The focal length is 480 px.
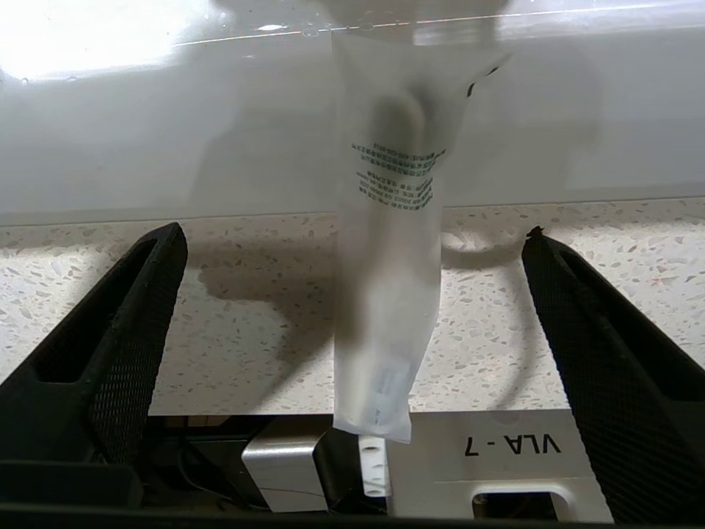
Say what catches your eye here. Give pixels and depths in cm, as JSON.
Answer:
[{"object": "slim wrapped packet", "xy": [391, 243], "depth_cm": 13.9}]

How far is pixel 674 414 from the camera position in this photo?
2.93 inches

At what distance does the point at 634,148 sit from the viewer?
18.0 cm

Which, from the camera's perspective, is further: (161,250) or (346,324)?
(346,324)

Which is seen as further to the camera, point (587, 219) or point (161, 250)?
point (587, 219)

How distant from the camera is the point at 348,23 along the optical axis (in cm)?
22.8

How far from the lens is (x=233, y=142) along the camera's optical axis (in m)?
0.193

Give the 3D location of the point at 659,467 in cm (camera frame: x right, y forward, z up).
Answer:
(4.6, 7.5, -3.1)

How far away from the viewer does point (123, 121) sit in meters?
0.205

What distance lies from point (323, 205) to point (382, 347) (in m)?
0.056

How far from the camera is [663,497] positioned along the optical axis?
2.92 inches

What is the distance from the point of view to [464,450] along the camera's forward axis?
320mm

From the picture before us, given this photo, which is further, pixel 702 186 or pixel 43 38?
pixel 43 38

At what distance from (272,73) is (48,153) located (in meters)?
0.104

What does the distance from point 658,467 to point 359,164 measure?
8.9 cm

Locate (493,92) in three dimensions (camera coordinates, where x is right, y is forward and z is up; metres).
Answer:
(0.058, 0.204, 0.071)

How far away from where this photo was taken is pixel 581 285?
4.04 inches

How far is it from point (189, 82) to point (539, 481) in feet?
1.008
